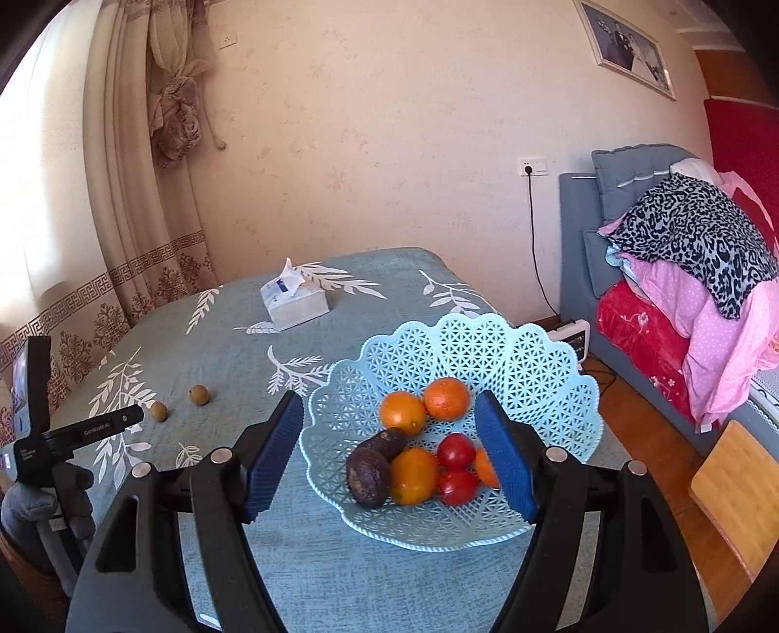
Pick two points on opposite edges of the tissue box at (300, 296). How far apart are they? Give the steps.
Real size ≈ 9.0 cm
Endpoints: (267, 309), (321, 288)
Apparent size = √((321 - 267)² + (309 - 288)²) = 58 px
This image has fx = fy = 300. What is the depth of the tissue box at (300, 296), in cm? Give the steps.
Depth = focal length × real size / apparent size = 300 × 9.0 / 58 = 46.6 cm
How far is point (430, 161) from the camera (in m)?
1.138
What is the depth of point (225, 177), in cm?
102.9
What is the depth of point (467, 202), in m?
1.229
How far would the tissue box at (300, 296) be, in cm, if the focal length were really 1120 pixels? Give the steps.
Depth = focal length × real size / apparent size = 1120 × 9.0 / 58 = 173.8 cm
